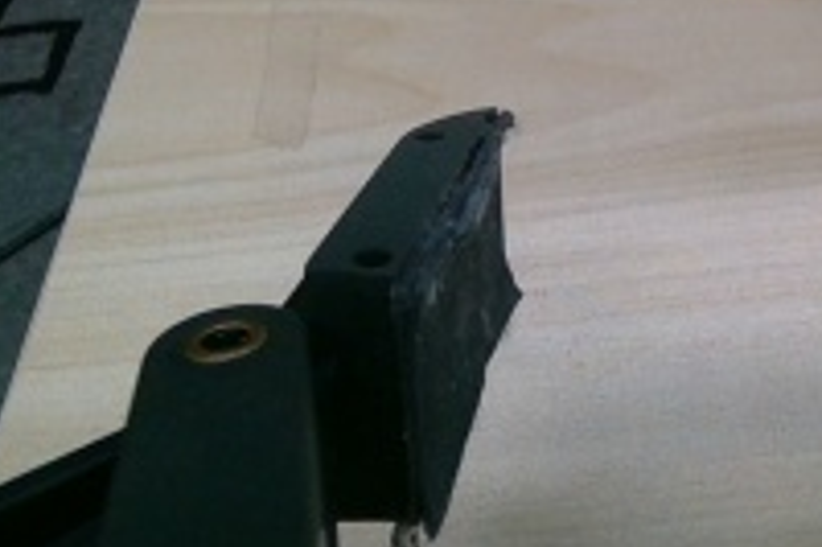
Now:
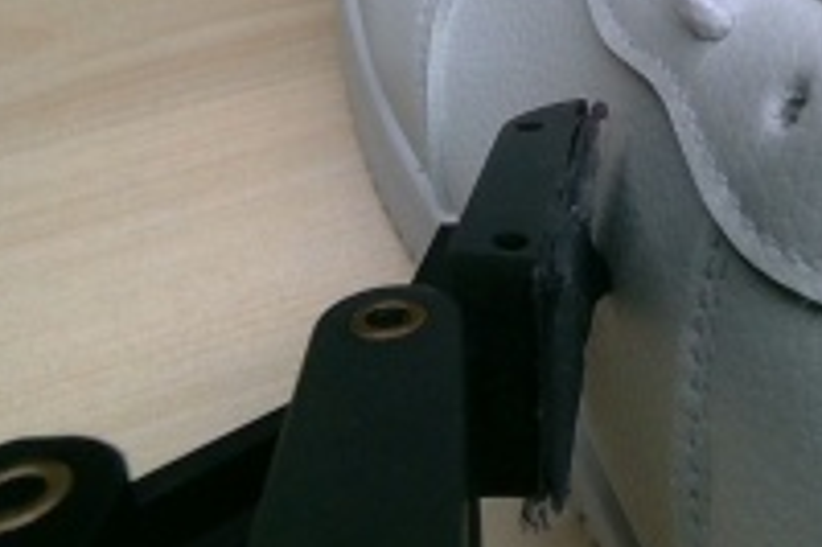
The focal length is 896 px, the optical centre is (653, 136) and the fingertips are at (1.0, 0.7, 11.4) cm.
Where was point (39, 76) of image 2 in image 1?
[657, 124]
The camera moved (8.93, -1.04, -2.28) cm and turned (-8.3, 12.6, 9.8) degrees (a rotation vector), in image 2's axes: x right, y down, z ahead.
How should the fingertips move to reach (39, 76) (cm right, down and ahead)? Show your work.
In image 1: (657, 124)
Lens distortion: small
Corrected for the turn = (657, 124) rotated by (8.3, -12.6, -9.8) degrees = (443, 8)
Disparity in x = 443 − 39 = 404 px
Pixels from centre = 443 − 653 = -210 px
Depth = (focal length × move right − pixels from centre × move ahead) ÷ disparity = (896 × 8.93 − (-210) × (-2.28)) ÷ 404 = (8001.28 − 478.8) ÷ 404 = 7522.48 ÷ 404 = 18.6 cm
Right of the camera ≈ -12.9 cm
Down from the camera ≈ -1.3 cm
Offset = (right, down, depth) − fingertips = (-12.9, -1.3, 18.6) − (1.0, 0.7, 11.4) = (-13.9, -2.0, 7.2) cm
Between the fingers? no
